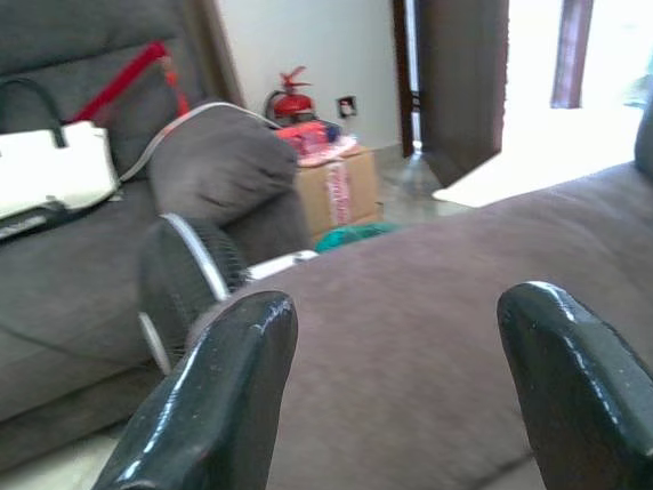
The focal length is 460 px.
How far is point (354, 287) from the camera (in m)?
0.435
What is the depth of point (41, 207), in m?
0.920
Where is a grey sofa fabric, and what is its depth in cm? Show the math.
Position in the image: (222, 165)
Edges: (157, 198), (275, 136)
Apparent span = sqrt((275 - 157)^2 + (198 - 136)^2) = 133 px
Physical span ≈ 25.5 cm
Depth = focal length * physical span / apparent span = 460 * 25.5 / 133 = 88.2 cm
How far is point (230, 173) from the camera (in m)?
0.835
